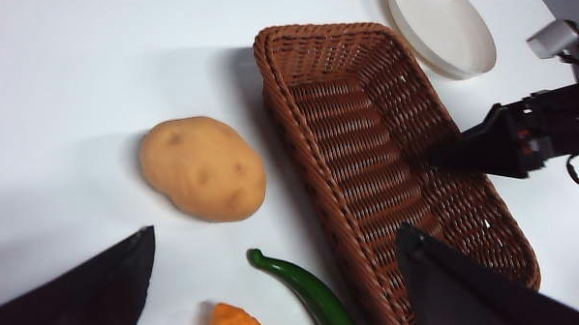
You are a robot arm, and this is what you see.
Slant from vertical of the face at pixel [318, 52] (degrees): 17°
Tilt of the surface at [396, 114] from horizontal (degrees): 73°
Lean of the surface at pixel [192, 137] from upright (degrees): 70°
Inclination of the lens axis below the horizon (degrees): 49°
